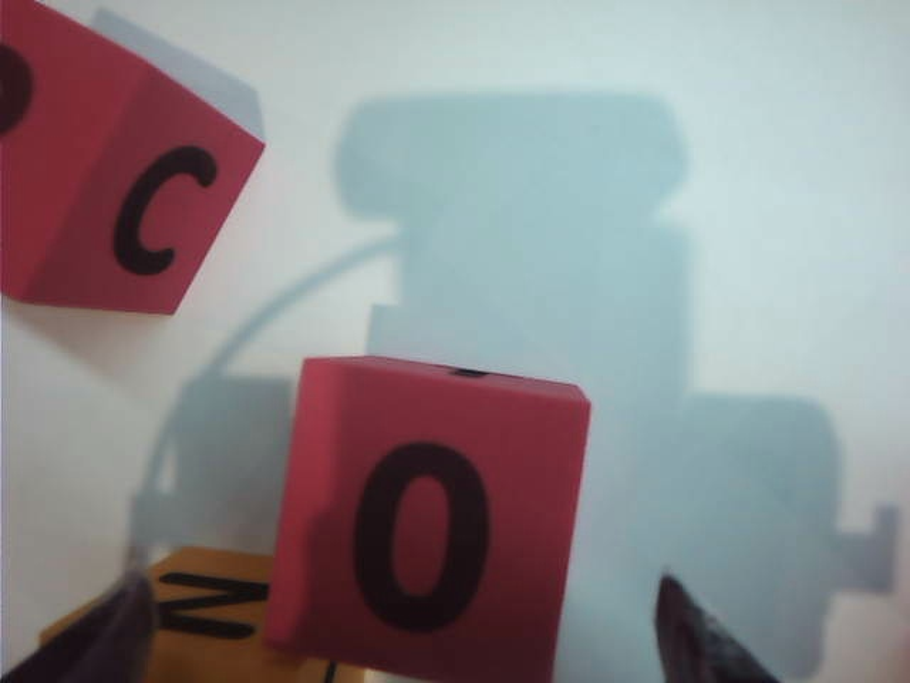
Given the gripper's current pointing direction, how far ahead of the fingertips is the pinkish-red block seen at (434, 475), in mm? No need to be exact. Don't use digits. Nineteen millimetres
Using the camera on my hand, how far up or down is the pinkish-red block seen at (434, 475) from where I point, in mm? No need to be exact. Don't use digits. Up: five millimetres
Approach-axis distance from fingertips to the orange block seen at (209, 591), please. [mm] No need to be exact. Don't use digits. Twenty-six millimetres
Does the ray from the fingers go within 40 millimetres of the orange block seen at (209, 591)? No
lateral offset of the pinkish-red block seen at (434, 475) from the gripper fingers, in mm? No need to be exact. Don't use digits. Right: four millimetres
